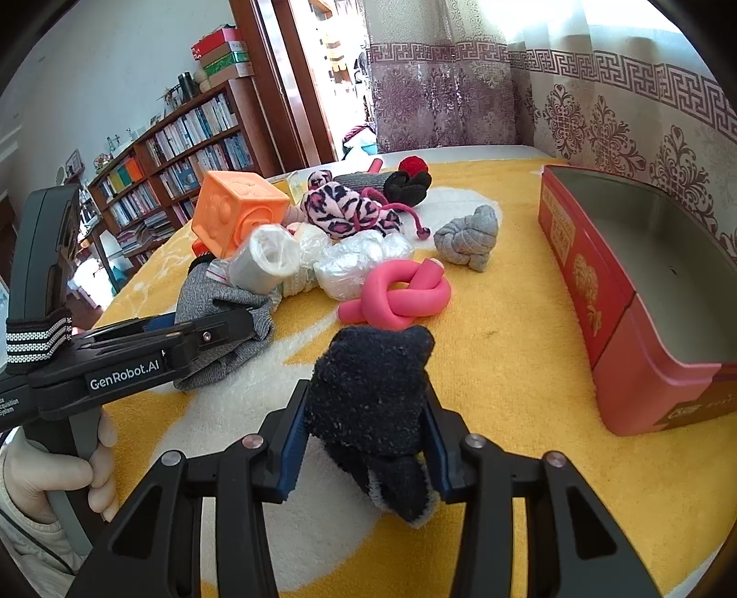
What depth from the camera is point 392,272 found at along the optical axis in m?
0.18

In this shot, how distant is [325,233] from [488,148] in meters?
0.48

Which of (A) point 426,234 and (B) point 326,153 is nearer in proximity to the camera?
(A) point 426,234

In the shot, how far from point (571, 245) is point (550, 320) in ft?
0.20

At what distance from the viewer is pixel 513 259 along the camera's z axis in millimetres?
211

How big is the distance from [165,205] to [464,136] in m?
1.81

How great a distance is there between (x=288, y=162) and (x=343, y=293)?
1.54 m

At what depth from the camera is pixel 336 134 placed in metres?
2.65

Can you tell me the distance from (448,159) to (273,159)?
49.33 inches

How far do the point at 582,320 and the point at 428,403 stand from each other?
0.13m

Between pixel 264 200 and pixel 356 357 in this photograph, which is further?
pixel 264 200

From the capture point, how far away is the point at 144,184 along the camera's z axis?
134.2cm

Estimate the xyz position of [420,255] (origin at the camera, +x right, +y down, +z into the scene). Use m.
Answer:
(0.044, -0.037, 0.239)

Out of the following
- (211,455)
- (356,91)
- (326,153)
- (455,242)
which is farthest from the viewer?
(356,91)

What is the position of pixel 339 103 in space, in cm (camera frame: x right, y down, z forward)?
(-33.5, -242.6, 287.9)

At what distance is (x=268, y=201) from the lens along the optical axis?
18.9 cm

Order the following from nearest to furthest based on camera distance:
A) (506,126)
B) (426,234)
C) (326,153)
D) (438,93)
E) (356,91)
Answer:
1. (426,234)
2. (506,126)
3. (438,93)
4. (326,153)
5. (356,91)

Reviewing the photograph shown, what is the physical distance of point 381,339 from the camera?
0.10 metres

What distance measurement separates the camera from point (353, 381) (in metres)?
0.09

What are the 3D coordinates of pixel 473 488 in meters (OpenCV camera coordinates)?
(0.028, 0.050, 0.059)

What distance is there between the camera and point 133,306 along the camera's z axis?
0.29 meters

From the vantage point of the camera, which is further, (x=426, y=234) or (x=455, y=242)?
(x=426, y=234)

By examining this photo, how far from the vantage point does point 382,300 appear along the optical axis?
0.17 metres
